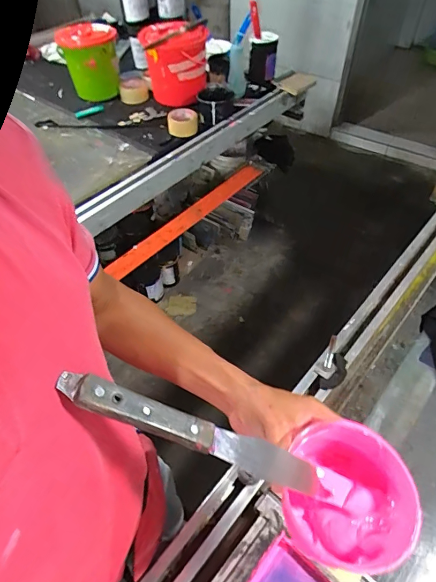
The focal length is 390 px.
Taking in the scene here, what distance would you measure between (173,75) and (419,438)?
3.784 ft

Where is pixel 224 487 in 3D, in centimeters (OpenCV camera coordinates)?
(1.0, 29.8, 58.9)

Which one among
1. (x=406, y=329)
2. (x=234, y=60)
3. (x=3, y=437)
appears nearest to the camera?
(x=3, y=437)

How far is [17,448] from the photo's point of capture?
0.794 feet

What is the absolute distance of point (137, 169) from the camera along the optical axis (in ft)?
3.688

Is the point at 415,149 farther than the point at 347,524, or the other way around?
the point at 415,149

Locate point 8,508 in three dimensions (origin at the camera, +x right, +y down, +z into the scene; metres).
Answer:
(-0.130, 0.135, 0.241)

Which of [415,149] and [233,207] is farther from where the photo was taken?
[415,149]

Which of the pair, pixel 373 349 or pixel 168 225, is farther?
pixel 168 225

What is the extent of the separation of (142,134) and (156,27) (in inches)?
12.30

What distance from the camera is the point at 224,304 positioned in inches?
69.82

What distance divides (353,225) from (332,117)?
2.261ft

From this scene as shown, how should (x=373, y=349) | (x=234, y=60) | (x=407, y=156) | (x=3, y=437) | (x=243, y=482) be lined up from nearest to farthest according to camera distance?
(x=3, y=437) → (x=243, y=482) → (x=373, y=349) → (x=234, y=60) → (x=407, y=156)

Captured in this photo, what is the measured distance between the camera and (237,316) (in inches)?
67.98

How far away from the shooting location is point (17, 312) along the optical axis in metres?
0.252

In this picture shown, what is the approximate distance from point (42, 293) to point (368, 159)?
2419 millimetres

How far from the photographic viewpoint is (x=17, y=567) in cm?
26.5

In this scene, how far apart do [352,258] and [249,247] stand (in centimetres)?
52.5

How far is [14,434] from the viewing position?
0.784 feet

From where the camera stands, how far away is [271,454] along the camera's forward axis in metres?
0.337

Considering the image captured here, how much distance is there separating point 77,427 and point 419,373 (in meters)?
0.639

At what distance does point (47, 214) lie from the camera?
29.1 centimetres

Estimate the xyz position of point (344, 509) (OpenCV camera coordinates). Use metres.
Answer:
(0.117, 0.202, 0.360)
